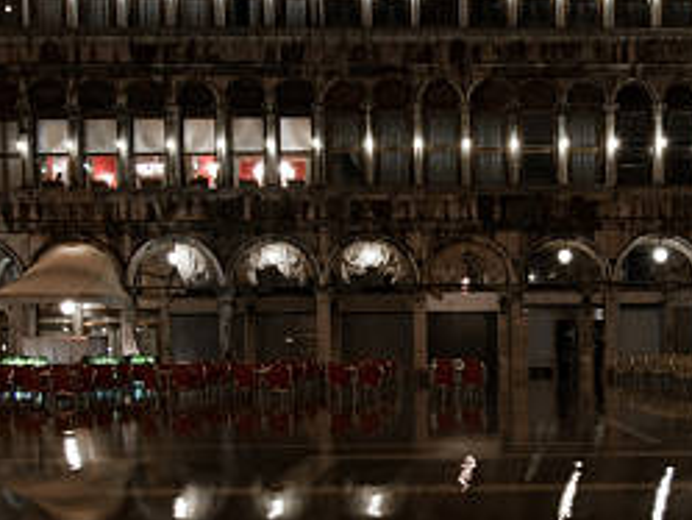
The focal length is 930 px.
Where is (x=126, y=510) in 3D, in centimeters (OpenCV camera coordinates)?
(-202, 233, 866)

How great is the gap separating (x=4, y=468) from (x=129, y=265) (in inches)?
622

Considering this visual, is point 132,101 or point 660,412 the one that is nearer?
point 660,412

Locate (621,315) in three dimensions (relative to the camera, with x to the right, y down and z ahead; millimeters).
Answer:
(8673, 1742, 28462)

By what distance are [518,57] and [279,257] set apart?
914 cm

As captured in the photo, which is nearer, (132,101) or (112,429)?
(112,429)

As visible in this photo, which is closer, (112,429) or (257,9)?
(112,429)

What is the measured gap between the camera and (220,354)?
93.1ft

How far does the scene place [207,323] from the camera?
94.6 feet

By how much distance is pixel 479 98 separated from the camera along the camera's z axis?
27.7m

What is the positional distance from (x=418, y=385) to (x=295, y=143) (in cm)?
830

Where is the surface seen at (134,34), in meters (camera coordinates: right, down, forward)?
(-5.75, -6.15, 27.42)

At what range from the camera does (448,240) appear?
2654 cm

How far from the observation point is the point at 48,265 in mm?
21062

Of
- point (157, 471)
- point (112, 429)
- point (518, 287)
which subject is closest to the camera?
point (157, 471)

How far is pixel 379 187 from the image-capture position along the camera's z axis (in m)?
26.6

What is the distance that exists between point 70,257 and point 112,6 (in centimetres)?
903

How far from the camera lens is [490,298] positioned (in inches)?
1138

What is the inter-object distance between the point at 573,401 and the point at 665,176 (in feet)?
33.9

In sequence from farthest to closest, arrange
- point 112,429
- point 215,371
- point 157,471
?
point 215,371
point 112,429
point 157,471

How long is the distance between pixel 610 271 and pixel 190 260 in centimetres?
1241

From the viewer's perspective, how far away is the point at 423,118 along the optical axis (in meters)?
27.4

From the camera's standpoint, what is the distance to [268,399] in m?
20.9
